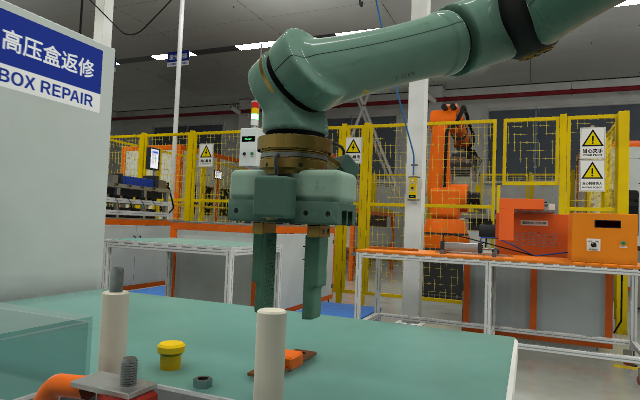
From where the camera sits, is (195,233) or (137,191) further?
(137,191)

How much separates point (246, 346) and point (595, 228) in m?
3.363

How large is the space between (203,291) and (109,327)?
13.061 ft

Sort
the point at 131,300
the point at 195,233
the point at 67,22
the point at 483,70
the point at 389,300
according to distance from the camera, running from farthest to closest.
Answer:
the point at 483,70 → the point at 67,22 → the point at 389,300 → the point at 195,233 → the point at 131,300

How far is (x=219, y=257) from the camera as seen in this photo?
408.8 centimetres

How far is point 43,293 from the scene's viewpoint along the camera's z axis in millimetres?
791

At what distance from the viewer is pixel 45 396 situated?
0.852 feet

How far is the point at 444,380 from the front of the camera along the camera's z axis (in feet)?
1.427

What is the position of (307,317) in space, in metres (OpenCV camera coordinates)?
(-0.011, 0.104, 0.439)

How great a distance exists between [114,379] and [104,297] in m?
0.065

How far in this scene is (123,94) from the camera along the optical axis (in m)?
16.338

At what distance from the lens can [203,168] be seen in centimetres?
979.2

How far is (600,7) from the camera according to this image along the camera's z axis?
1.454 feet

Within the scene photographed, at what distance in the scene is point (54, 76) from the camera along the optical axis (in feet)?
2.629

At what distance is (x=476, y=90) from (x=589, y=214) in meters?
11.341

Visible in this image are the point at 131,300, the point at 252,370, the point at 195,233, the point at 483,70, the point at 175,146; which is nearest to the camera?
the point at 252,370

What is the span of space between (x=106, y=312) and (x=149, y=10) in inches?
413.18

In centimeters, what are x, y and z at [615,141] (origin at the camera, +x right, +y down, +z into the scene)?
(285.4, -56.5, 479.5)

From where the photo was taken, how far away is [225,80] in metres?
14.219

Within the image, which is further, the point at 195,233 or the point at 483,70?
the point at 483,70

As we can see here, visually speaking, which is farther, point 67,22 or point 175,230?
point 67,22

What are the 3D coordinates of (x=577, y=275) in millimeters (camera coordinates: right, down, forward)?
(1984, 582, 3825)

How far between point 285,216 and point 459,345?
0.934ft
